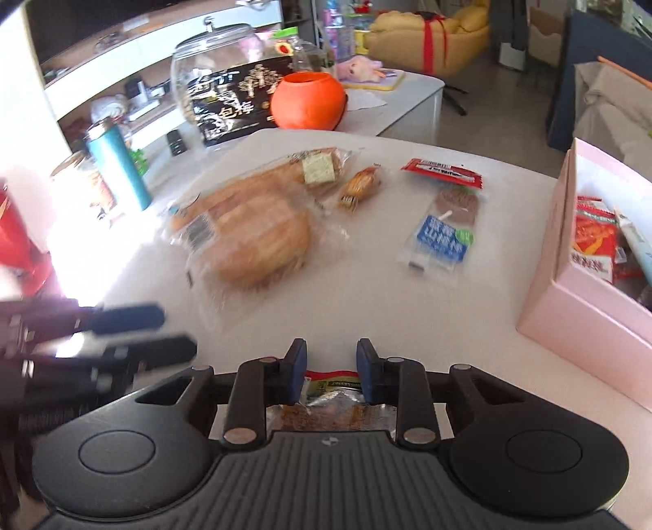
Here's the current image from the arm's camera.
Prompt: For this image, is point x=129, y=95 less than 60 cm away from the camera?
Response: no

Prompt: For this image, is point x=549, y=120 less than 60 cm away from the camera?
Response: no

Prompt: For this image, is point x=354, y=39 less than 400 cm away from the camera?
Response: yes

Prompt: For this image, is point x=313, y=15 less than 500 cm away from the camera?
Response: yes

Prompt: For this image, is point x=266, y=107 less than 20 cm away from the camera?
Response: no

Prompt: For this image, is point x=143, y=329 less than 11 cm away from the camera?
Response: no

